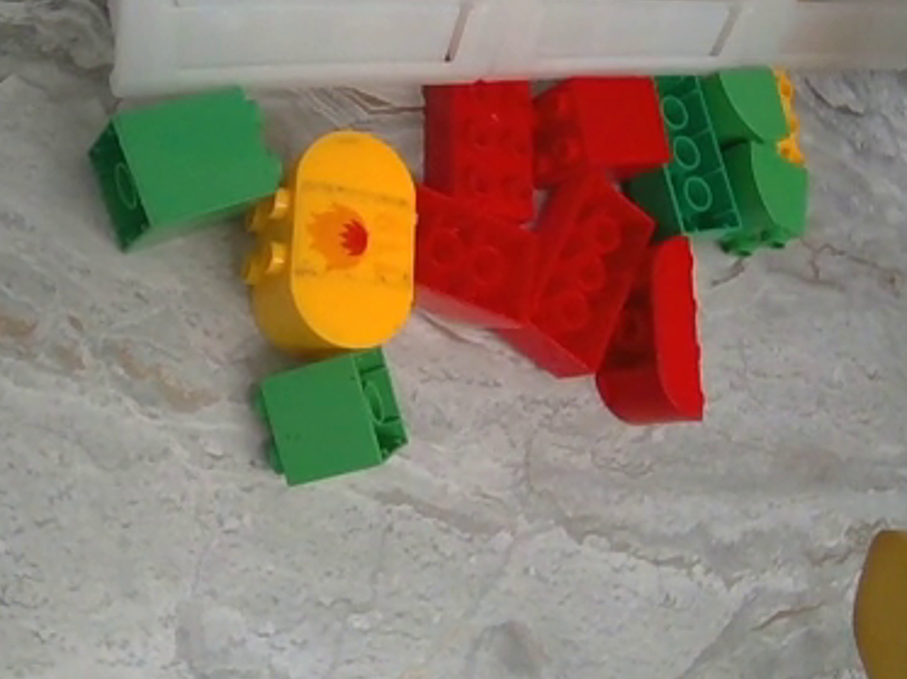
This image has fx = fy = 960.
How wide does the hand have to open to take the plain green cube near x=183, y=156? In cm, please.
Approximately 4.8 cm.
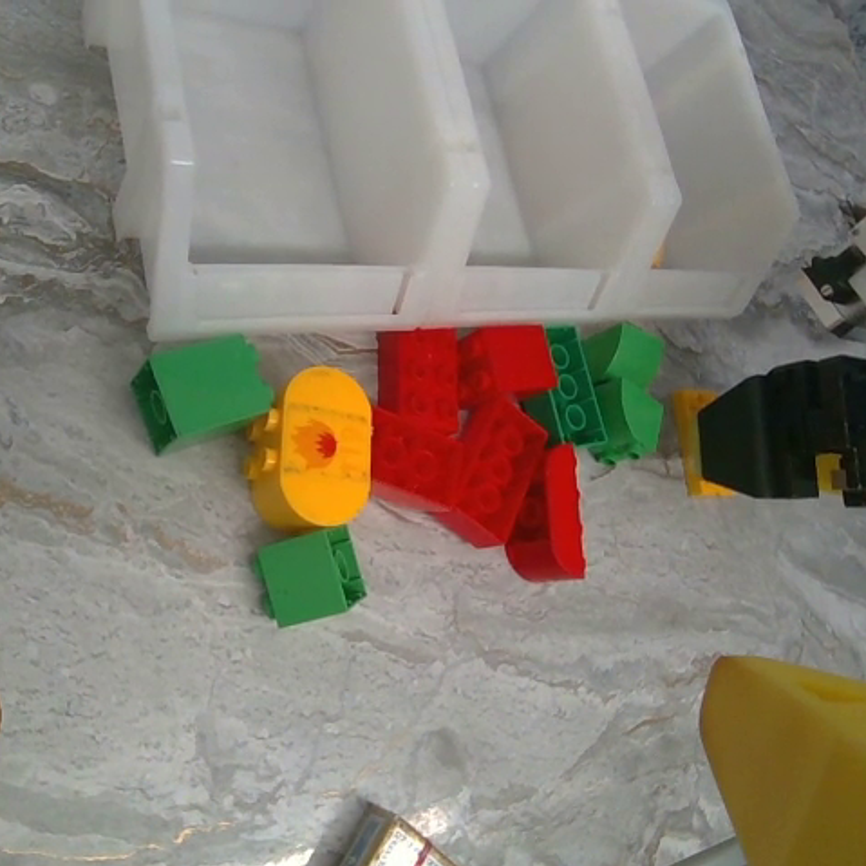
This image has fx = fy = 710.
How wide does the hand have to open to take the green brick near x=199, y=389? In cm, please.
Approximately 3.4 cm.
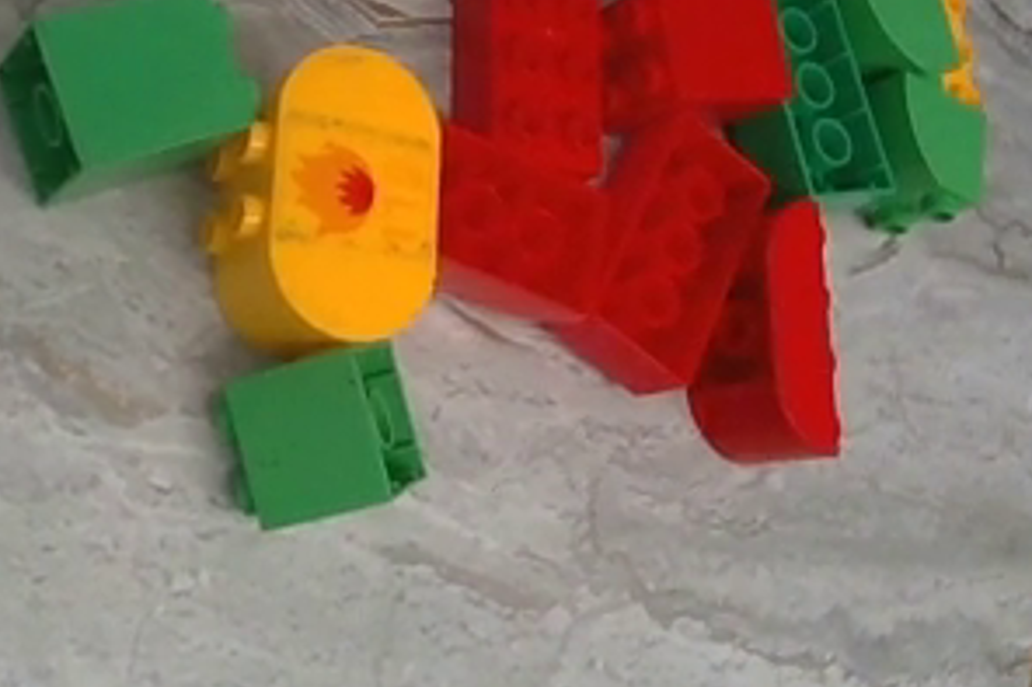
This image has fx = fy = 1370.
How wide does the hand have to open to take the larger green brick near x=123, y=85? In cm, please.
Approximately 3.4 cm.
